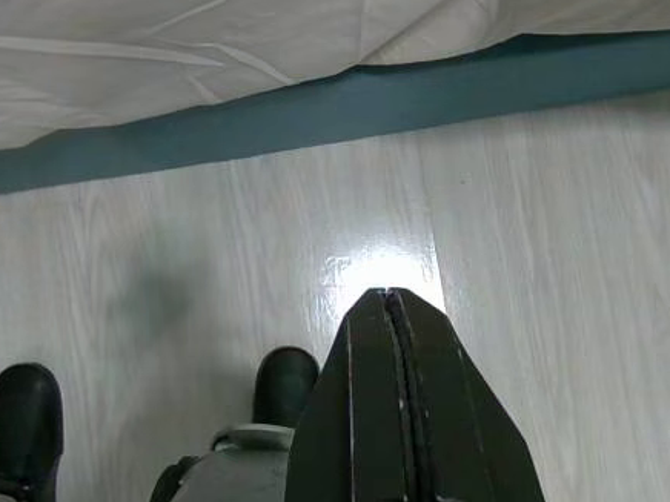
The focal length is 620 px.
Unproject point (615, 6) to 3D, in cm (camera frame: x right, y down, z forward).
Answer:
(19.5, -16.9, 42.3)

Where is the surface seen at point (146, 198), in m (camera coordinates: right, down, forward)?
(-0.197, -0.055, 0.658)

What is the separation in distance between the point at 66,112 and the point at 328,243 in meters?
0.297

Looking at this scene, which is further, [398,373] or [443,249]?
[443,249]

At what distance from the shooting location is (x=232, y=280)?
65.1 centimetres

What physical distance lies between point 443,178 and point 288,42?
1.017ft

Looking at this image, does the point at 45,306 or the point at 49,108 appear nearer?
the point at 49,108

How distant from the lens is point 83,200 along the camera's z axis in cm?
65.8

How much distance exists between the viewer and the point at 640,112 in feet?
2.277

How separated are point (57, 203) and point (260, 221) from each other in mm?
215

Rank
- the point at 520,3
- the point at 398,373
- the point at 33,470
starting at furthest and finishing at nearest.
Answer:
1. the point at 33,470
2. the point at 520,3
3. the point at 398,373

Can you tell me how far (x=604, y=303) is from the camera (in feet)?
2.196

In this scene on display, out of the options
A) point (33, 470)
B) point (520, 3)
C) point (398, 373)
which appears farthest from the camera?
point (33, 470)

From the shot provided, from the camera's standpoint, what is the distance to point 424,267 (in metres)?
0.657

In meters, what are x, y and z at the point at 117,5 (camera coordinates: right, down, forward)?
(-0.117, -0.133, 0.333)

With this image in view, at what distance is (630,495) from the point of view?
25.65 inches

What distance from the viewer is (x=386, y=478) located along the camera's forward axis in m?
0.069

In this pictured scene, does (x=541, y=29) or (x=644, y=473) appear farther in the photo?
(x=644, y=473)

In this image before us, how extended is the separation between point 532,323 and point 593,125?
0.233 m

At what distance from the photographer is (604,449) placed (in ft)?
2.144

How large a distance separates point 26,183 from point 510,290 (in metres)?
0.515

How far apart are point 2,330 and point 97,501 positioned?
19.7cm

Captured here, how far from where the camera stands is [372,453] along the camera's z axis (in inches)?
2.80
